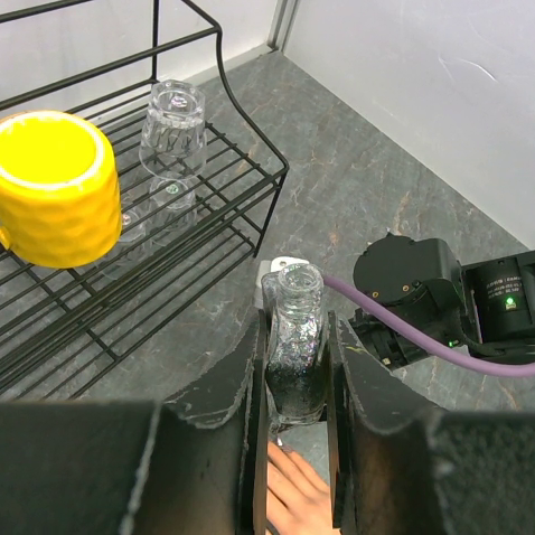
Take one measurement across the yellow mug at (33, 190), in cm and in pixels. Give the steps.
Physical size ≈ 11.0 cm
Endpoints: (29, 262), (39, 111)
Size in pixels = √((39 − 29)² + (262 − 111)²) = 151 px
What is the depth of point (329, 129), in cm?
75.2
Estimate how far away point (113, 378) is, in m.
0.44
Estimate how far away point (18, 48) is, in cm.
47.0
